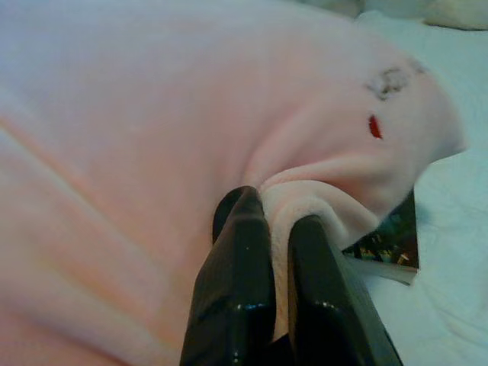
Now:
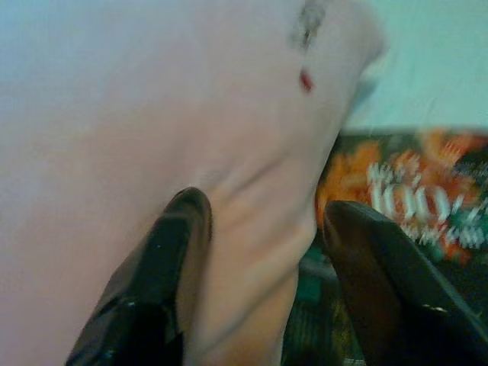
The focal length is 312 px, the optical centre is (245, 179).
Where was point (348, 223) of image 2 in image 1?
on the gripper
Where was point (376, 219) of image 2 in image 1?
on the gripper
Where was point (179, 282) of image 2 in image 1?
on the gripper
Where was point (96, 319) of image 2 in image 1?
on the gripper
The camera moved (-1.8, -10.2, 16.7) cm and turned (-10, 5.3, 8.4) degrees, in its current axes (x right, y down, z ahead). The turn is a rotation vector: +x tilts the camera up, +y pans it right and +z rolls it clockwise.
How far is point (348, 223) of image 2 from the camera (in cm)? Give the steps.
Same point in image 1: it moves with the camera, so can't triangulate
Depth ≈ 8.6 cm
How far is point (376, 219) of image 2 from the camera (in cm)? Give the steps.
Same point in image 1: it moves with the camera, so can't triangulate
Depth ≈ 8.0 cm
